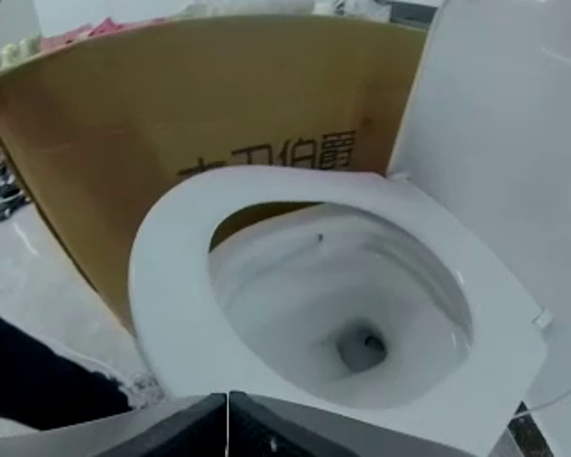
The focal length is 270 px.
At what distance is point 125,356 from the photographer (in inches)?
25.22

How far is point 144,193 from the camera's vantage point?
38.0cm

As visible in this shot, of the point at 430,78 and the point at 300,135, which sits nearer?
the point at 430,78

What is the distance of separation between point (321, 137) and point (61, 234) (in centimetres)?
48.9

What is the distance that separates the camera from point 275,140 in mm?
446

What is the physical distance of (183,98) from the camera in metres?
0.327

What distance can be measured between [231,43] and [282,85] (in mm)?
101

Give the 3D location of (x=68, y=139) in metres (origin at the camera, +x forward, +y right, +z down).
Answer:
(0.271, -0.271, -0.128)

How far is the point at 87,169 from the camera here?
30.9 centimetres

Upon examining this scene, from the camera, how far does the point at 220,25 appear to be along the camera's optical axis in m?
0.294

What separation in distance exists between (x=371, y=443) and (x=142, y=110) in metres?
0.388

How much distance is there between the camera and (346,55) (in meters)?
0.405

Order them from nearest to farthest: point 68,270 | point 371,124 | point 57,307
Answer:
point 371,124, point 57,307, point 68,270

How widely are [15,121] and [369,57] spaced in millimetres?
527

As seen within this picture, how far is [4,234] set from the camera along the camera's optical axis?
861 millimetres

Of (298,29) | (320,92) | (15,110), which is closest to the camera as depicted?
(15,110)

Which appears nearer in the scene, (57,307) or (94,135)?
(94,135)

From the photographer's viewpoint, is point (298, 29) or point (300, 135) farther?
point (300, 135)

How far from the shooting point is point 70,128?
0.265m

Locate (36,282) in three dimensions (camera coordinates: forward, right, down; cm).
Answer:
(73.7, -94.9, 18.4)

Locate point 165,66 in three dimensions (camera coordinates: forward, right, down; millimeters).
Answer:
(290, -137, -207)

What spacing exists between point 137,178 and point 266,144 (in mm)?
213

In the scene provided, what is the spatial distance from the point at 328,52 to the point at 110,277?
21.50 inches
